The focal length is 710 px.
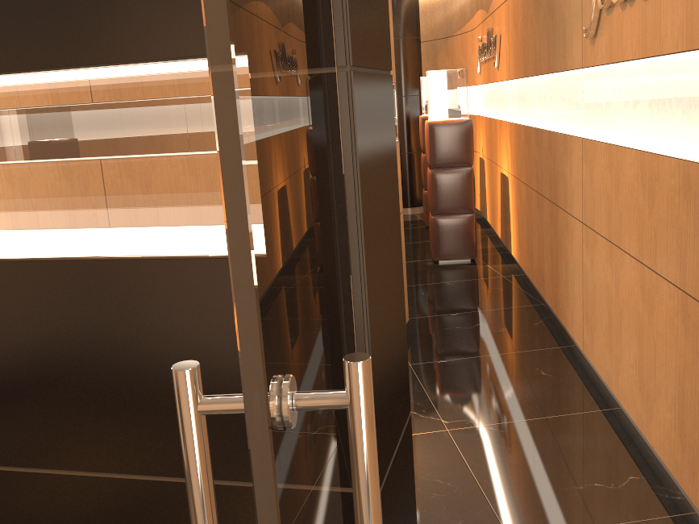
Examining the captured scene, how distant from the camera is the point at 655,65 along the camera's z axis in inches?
116

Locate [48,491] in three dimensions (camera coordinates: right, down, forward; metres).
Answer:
(-0.72, 0.55, 1.75)

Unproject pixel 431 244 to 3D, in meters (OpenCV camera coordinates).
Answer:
(0.87, -0.18, 7.55)

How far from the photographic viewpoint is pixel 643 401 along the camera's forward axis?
3.35 meters

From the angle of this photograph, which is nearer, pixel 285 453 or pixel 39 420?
pixel 285 453

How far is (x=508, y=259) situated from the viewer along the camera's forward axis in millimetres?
7525

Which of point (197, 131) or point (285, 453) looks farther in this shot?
point (197, 131)

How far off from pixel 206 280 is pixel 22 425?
624mm

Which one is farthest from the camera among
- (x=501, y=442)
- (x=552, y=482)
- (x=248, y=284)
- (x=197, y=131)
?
(x=501, y=442)

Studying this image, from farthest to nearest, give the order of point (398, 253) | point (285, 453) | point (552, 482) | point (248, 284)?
point (552, 482)
point (398, 253)
point (285, 453)
point (248, 284)

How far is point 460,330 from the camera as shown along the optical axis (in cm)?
539

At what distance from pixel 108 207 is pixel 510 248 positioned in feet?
20.5

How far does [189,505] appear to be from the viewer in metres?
0.65

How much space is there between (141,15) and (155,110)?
0.60 ft

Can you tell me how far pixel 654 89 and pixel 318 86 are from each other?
2.42 m

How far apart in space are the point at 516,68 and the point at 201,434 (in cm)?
629

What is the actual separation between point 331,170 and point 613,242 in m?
2.90

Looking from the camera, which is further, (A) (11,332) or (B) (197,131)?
(A) (11,332)

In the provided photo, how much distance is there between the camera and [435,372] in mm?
4631

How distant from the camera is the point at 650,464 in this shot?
332 centimetres

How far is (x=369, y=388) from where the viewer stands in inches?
24.3

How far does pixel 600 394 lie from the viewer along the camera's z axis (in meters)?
4.11

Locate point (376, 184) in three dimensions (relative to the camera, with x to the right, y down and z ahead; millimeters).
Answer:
(57, -167, 1527)
